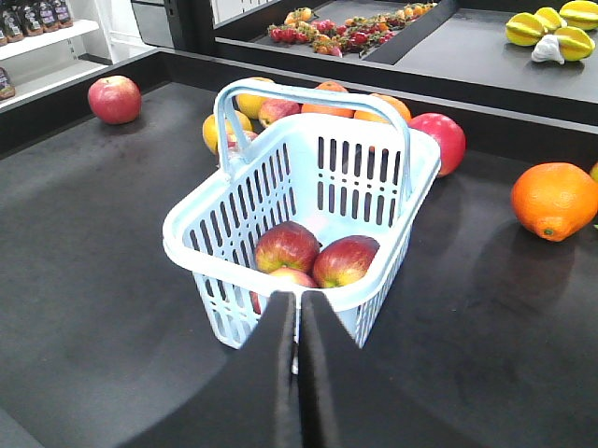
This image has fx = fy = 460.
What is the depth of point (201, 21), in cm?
105.6
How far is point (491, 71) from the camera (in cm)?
103.2
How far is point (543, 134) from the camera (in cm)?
69.8
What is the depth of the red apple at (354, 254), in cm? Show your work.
True size ≈ 7.6 cm
Opposite edges: (316, 280), (375, 241)
Apparent size = √((375 − 316)² + (280 − 241)²) = 71 px
Depth = focal length × true size / apparent size = 460 × 7.6 / 71 = 49.2 cm
